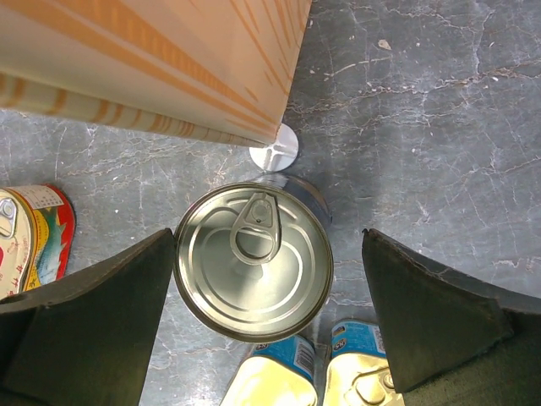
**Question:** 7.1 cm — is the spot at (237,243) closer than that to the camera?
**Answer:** No

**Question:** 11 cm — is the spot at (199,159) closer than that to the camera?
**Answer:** No

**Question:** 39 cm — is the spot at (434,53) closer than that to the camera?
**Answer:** Yes

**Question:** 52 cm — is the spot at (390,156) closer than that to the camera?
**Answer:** Yes

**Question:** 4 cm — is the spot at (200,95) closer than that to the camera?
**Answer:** No

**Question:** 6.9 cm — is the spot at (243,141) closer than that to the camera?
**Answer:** No

